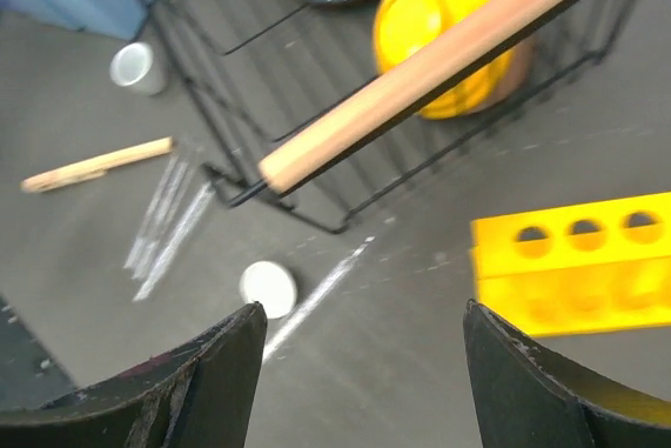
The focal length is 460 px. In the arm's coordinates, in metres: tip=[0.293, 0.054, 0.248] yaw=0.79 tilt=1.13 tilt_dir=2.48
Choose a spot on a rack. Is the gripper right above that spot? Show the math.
Rack: at (264, 61)
Going straight down, the gripper lands at: (436, 346)
Gap right in the image ≈ -0.167 m
Gap up in the image ≈ 0.289 m
Image right, in the arm's axes = (cos(yaw), sin(yaw)) = (cos(0.79), sin(0.79)) = (0.704, 0.710)
Image up, in the arm's axes = (-sin(yaw), cos(yaw)) = (-0.710, 0.704)
Move = gap right · image right + gap up · image up = -0.167 · (0.704, 0.710) + 0.289 · (-0.710, 0.704) = (-0.323, 0.085) m
Target = tip + move = (0.293, 0.054) + (-0.323, 0.085) = (-0.030, 0.139) m
Length of the move = √((-0.323)² + 0.085²) = 0.334 m
Lined up (within 0.02 m)? 0.334 ≥ 0.02, so no
